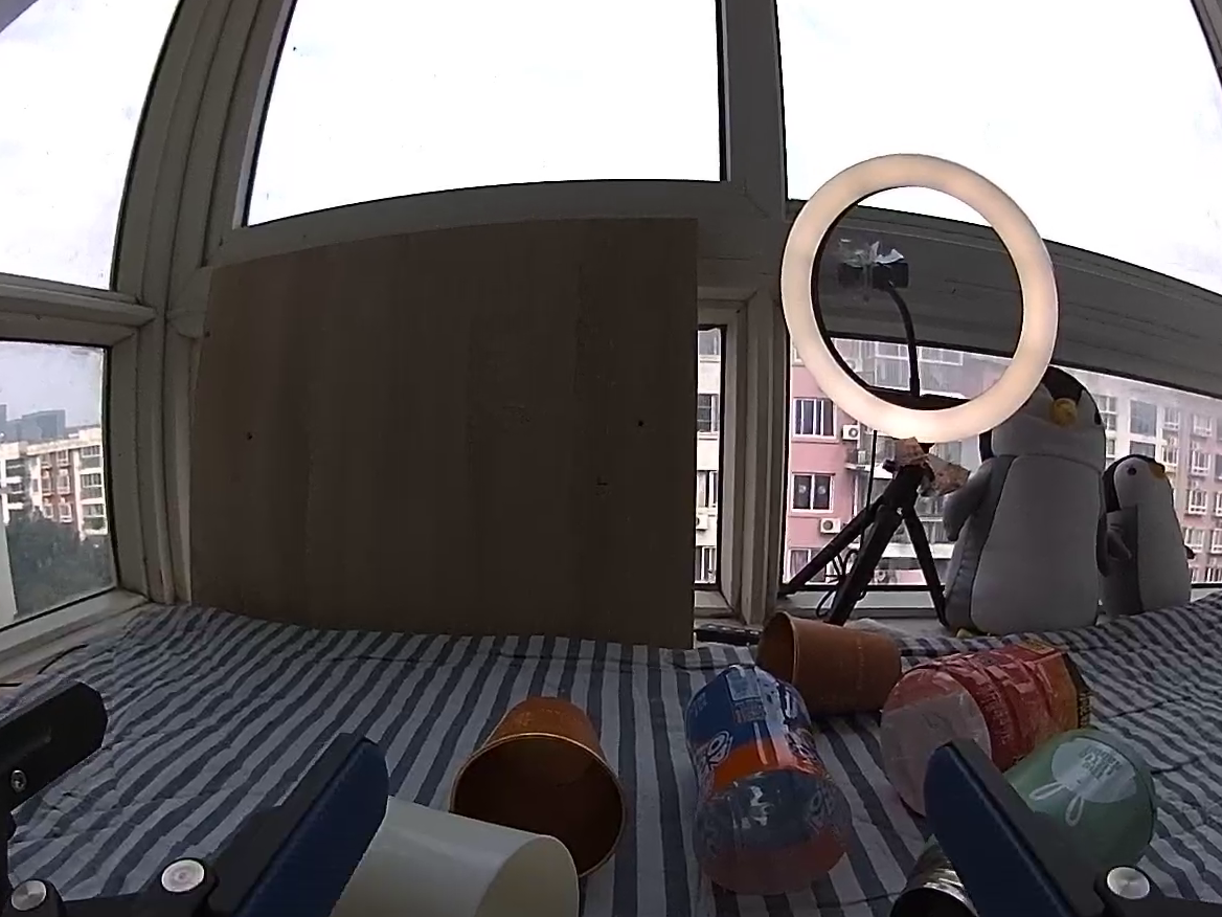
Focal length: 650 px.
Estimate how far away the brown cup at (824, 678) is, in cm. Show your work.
Real size ≈ 5.7 cm
Edge pixels: (818, 715), (835, 626)
Size in the image = √((835 − 818)² + (715 − 626)²) = 91 px
Depth = focal length × real size ÷ size in the image = 650 × 5.7 ÷ 91 = 40.7 cm
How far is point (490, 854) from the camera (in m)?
0.163
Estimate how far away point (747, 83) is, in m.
0.553
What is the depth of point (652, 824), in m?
0.292
